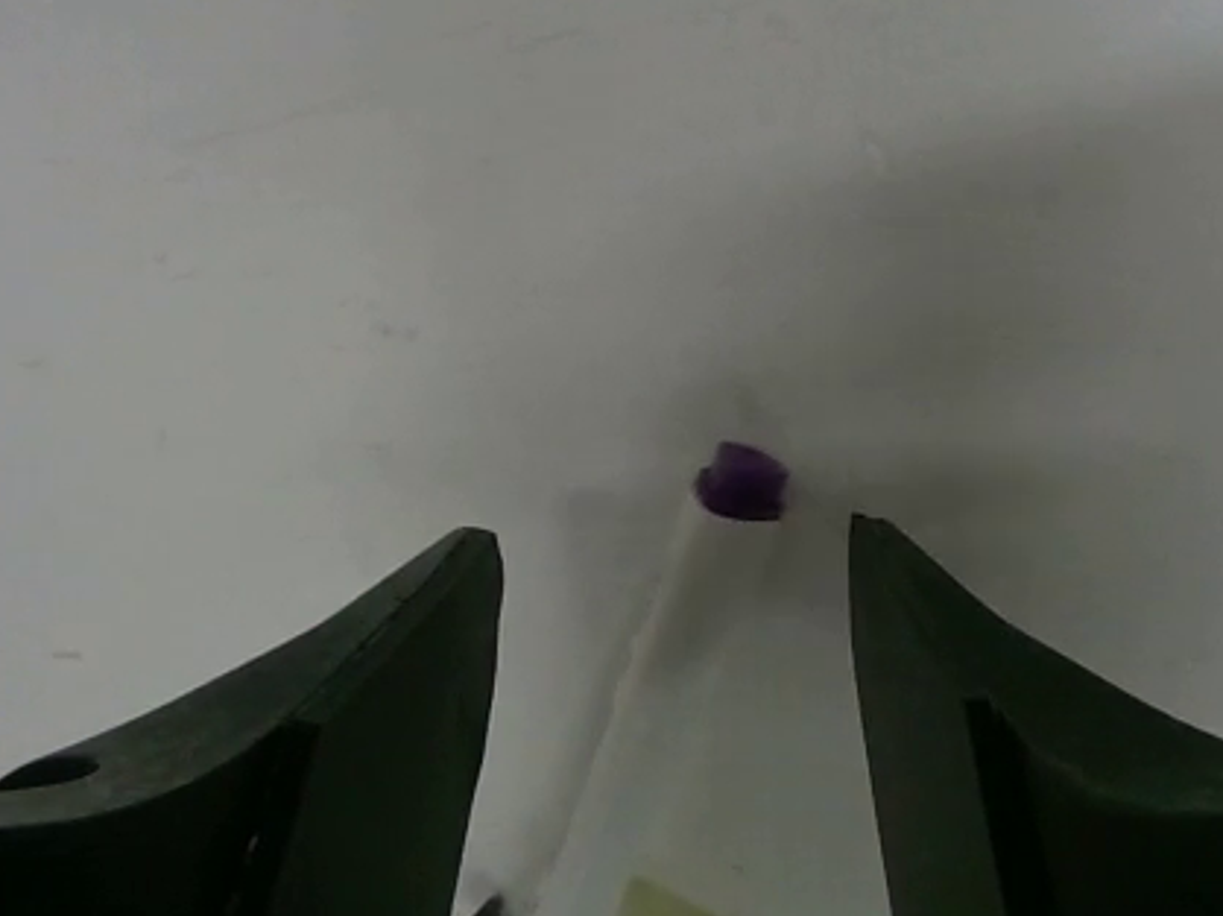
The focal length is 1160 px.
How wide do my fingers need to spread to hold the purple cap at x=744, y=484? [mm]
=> 12 mm wide.
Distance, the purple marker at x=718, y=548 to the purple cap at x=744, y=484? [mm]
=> It's about 12 mm.
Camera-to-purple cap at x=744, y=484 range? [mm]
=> I'd estimate 157 mm.
